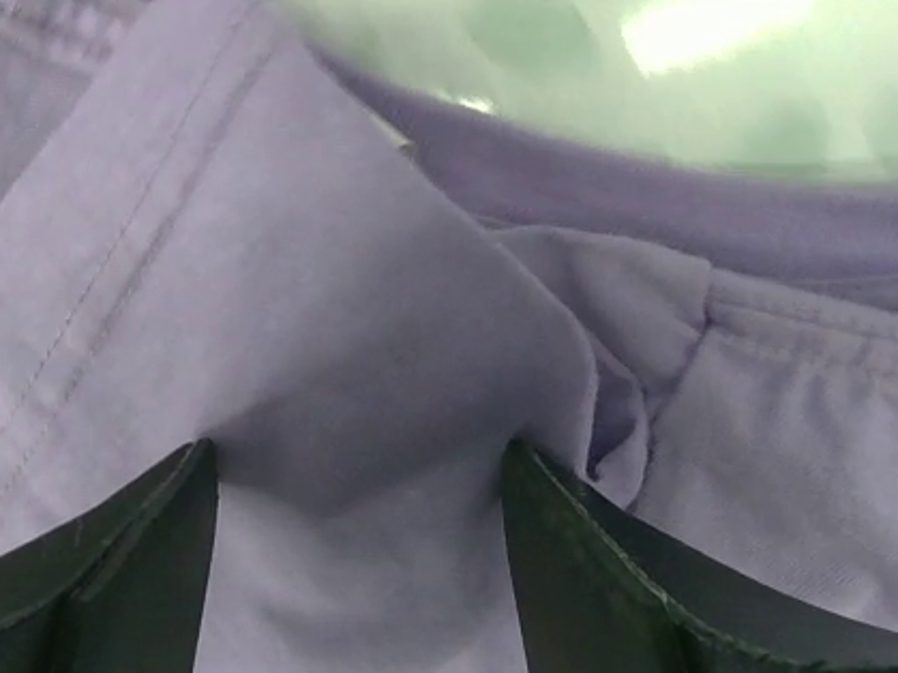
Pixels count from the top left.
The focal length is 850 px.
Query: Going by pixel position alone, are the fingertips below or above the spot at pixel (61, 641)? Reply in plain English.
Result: In the image, the fingertips are above the spot at pixel (61, 641).
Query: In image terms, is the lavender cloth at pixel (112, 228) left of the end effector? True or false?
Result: true
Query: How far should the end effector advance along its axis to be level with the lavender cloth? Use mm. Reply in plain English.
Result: In the gripper's forward direction, the gap from the tips to the lavender cloth measures 26 mm.
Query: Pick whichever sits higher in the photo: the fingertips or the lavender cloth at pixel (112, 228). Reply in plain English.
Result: The lavender cloth at pixel (112, 228) is higher in the photo.
